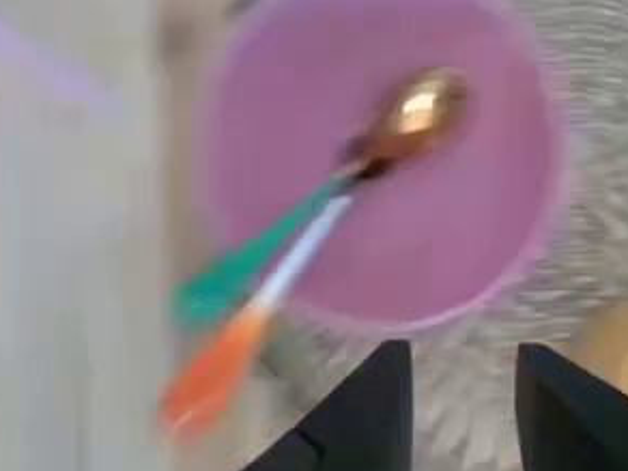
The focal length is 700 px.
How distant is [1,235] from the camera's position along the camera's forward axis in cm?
36.8

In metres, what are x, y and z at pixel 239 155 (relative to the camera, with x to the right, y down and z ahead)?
(-0.032, -0.035, 0.315)

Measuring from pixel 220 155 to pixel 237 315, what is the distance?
0.071m

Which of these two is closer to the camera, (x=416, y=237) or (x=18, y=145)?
(x=416, y=237)

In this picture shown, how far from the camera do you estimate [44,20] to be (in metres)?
0.373

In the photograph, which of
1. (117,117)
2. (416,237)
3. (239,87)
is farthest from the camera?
(117,117)

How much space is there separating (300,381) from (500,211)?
0.128 metres

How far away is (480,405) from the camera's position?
338 mm

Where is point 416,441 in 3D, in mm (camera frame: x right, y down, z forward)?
(51, 102, 341)

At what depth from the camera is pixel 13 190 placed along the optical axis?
0.369 m

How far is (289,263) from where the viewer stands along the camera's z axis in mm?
285

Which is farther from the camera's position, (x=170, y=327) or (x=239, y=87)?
(x=170, y=327)

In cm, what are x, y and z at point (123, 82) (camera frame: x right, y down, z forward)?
(-9.4, -7.7, 36.8)

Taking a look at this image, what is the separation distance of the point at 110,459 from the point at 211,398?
0.428 feet

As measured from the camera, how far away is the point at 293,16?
29.2cm

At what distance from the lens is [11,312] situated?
1.198ft

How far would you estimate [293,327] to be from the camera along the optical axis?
34.6 cm

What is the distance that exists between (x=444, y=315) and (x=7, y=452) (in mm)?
232

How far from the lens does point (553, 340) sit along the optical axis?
0.338 metres

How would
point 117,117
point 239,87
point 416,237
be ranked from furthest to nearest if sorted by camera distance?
point 117,117 > point 416,237 > point 239,87

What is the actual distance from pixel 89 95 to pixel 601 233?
0.268 m

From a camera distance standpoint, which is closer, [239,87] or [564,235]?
[239,87]

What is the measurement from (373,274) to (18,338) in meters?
0.179
